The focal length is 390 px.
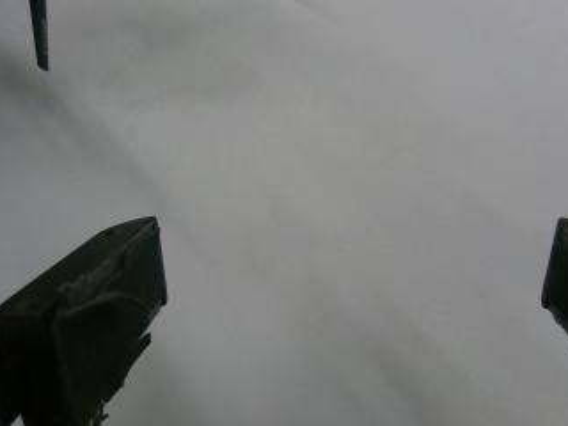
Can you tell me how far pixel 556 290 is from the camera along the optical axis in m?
0.079

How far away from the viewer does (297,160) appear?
0.222 metres

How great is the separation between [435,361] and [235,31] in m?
0.256

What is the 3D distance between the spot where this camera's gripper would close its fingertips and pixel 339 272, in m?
0.078

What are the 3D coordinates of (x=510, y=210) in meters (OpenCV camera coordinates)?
(0.118, -0.001, 0.192)

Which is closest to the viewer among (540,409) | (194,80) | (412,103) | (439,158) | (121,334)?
(121,334)

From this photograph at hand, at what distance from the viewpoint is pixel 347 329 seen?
0.172m

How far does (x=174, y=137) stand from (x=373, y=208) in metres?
0.127

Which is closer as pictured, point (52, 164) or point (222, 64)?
point (52, 164)

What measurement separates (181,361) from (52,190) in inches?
5.06

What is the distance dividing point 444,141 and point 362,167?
5.2 centimetres

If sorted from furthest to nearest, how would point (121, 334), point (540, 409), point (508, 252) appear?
point (508, 252), point (540, 409), point (121, 334)

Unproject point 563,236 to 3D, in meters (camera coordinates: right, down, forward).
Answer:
(0.059, 0.005, 0.077)

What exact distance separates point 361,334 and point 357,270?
30 millimetres

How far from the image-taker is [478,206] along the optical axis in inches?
7.68

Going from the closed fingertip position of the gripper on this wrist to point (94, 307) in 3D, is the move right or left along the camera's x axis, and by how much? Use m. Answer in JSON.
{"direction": "left", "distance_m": 0.050}

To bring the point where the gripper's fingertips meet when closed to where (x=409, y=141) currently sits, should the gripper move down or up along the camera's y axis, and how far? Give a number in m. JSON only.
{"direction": "up", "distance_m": 0.049}

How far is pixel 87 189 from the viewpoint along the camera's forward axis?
22.7 cm

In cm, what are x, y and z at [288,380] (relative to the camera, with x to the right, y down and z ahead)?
(0.2, 7.1, 16.4)

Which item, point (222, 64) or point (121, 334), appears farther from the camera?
point (222, 64)

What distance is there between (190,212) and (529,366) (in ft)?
0.579

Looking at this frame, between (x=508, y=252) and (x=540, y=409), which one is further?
(x=508, y=252)

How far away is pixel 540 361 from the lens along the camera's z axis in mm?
155

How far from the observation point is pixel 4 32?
30.9 centimetres

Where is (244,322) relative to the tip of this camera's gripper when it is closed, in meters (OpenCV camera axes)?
(-0.036, 0.044, 0.068)

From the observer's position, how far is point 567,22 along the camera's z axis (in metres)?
0.262

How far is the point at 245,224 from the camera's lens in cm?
20.4
